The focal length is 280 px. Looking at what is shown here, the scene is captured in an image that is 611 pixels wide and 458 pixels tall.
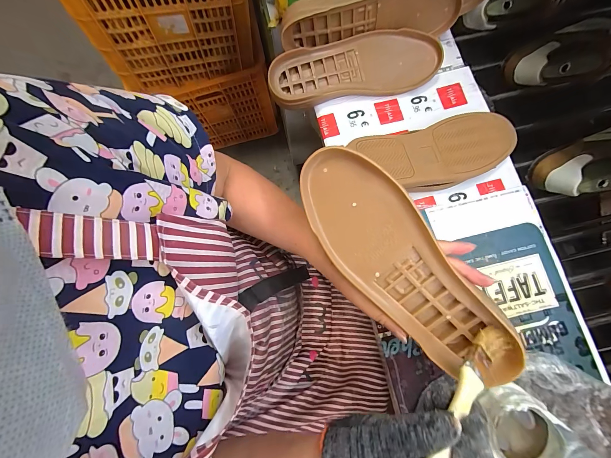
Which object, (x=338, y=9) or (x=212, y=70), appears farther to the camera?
(x=212, y=70)

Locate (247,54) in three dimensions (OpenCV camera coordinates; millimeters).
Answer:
(-182, -547, 877)

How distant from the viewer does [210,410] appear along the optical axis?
0.245 meters

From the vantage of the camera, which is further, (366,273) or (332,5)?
(332,5)

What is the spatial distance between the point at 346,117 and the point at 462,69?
208mm

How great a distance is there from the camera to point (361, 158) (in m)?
0.251

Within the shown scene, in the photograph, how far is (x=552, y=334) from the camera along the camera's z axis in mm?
371

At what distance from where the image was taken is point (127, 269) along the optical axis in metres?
0.204

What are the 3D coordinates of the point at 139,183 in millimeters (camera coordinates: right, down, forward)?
(-124, -34, 208)

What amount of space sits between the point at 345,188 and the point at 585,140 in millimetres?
445

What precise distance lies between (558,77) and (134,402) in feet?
2.283

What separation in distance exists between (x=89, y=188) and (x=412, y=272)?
26.3 centimetres

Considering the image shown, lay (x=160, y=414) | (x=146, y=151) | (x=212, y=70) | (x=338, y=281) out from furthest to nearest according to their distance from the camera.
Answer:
(x=212, y=70) > (x=338, y=281) > (x=146, y=151) > (x=160, y=414)

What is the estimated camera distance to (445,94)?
1.467 feet

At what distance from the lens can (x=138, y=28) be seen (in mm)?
707

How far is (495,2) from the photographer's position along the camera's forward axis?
1.508 ft

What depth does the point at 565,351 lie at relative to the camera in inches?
14.30

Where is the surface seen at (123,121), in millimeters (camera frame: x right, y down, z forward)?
(-147, -87, 226)

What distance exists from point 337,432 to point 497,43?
760 millimetres

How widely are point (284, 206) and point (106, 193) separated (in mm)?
192

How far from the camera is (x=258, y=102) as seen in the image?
1.077 metres

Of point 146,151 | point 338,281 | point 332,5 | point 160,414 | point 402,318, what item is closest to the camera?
point 160,414

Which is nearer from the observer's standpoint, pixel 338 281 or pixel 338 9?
pixel 338 281
